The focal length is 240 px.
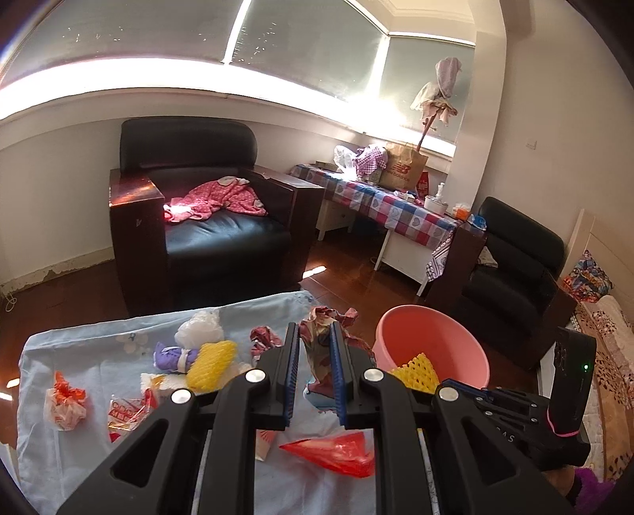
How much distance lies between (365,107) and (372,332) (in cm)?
202.6

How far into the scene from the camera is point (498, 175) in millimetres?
1382

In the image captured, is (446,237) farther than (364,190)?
No

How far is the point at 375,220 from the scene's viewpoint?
1517mm

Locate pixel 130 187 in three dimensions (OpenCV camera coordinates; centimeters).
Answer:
(-63.0, -28.0, 62.5)

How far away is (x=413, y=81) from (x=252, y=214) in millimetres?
1972

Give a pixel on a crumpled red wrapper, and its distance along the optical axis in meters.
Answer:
(317, 337), 0.118 meters

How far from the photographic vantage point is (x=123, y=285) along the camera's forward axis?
0.596m

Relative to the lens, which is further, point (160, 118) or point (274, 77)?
point (274, 77)

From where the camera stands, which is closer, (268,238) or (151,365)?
(151,365)

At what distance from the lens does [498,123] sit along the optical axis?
4.045 feet

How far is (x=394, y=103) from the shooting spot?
1.797 meters

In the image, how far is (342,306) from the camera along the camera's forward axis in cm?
124.3

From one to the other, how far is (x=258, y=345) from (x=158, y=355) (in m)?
0.133

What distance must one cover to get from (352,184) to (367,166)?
0.246 meters

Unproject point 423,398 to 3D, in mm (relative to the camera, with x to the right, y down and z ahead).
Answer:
(37, 43, 68)

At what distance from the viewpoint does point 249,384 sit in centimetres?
6.9

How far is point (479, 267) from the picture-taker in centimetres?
116.4
